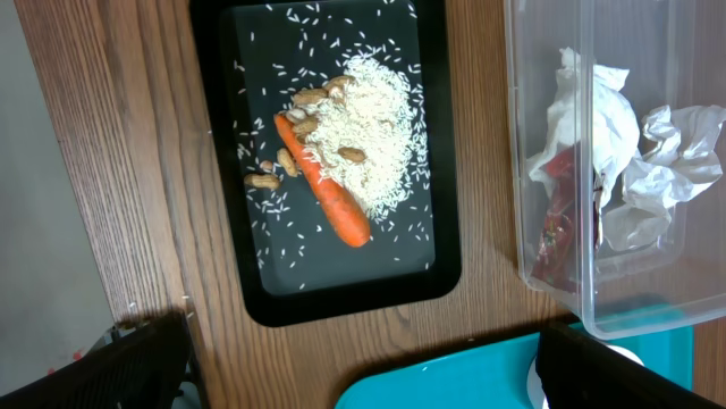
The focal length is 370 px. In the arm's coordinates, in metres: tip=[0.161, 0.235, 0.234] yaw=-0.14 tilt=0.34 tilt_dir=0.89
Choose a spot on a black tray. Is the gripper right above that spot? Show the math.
Black tray: at (344, 280)
Where the gripper would land: (314, 200)
Error right in the image ≈ 0.027 m
Error up in the image ≈ -0.076 m
Image right, in the arm's axes = (cos(yaw), sin(yaw)) = (cos(-0.14), sin(-0.14)) = (0.990, -0.140)
Image up, in the arm's axes = (-sin(yaw), cos(yaw)) = (0.140, 0.990)
Move = error right × image right + error up × image up = 0.027 × (0.990, -0.140) + (-0.076) × (0.140, 0.990) = (0.016, -0.079) m
New position = tip + move = (0.161, 0.235) + (0.016, -0.079) = (0.177, 0.156) m
Length of the move = √(0.016² + (-0.079)²) = 0.081 m
Lined up (within 0.02 m)? 0.081 ≥ 0.02, so no
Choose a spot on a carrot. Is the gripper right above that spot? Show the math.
Carrot: at (346, 217)
Where the gripper would land: (314, 200)
Error right in the image ≈ 0.026 m
Error up in the image ≈ -0.012 m
Image right, in the arm's axes = (cos(yaw), sin(yaw)) = (cos(-0.14), sin(-0.14)) = (0.990, -0.140)
Image up, in the arm's axes = (-sin(yaw), cos(yaw)) = (0.140, 0.990)
Move = error right × image right + error up × image up = 0.026 × (0.990, -0.140) + (-0.012) × (0.140, 0.990) = (0.024, -0.016) m
New position = tip + move = (0.161, 0.235) + (0.024, -0.016) = (0.185, 0.219) m
Length of the move = √(0.024² + (-0.016)²) = 0.029 m
Lined up (within 0.02 m)? 0.029 ≥ 0.02, so no
